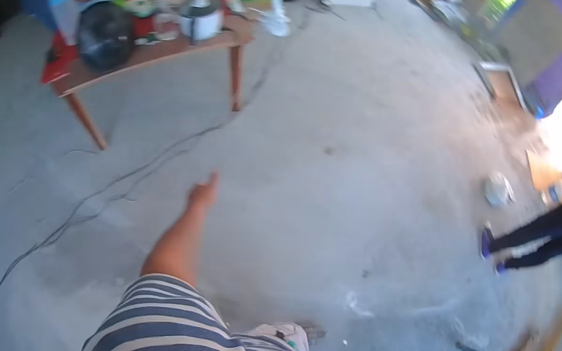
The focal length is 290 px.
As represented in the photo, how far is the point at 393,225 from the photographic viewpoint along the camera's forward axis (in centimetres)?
148.8

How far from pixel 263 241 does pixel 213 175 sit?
77.1 cm

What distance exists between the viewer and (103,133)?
1388 mm

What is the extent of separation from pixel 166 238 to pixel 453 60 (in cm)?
291.3

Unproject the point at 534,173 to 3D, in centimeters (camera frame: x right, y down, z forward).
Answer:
(222.2, -7.8, 181.5)

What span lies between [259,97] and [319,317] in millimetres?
1272

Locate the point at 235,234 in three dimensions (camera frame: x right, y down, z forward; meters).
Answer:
(-0.220, 0.282, 1.367)

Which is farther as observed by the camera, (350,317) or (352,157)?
(352,157)

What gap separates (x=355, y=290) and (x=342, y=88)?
4.350 ft

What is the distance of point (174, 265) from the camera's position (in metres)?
0.38

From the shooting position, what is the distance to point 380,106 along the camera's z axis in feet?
6.21

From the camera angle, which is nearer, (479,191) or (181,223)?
(181,223)

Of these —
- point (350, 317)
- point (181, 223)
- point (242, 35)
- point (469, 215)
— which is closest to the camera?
point (181, 223)

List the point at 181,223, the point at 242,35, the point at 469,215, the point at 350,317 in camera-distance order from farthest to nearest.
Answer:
the point at 469,215
the point at 350,317
the point at 242,35
the point at 181,223

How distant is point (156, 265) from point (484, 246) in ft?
6.21

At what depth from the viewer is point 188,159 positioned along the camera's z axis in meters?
1.49

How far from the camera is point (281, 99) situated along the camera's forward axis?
1720 millimetres

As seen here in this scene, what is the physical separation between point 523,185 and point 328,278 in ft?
6.12

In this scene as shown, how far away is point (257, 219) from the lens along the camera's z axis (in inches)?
55.95

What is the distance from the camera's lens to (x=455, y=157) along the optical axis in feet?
5.89

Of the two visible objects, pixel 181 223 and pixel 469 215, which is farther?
pixel 469 215

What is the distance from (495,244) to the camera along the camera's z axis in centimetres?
145.4

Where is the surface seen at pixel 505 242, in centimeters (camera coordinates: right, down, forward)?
(145.9, 40.1, 142.1)
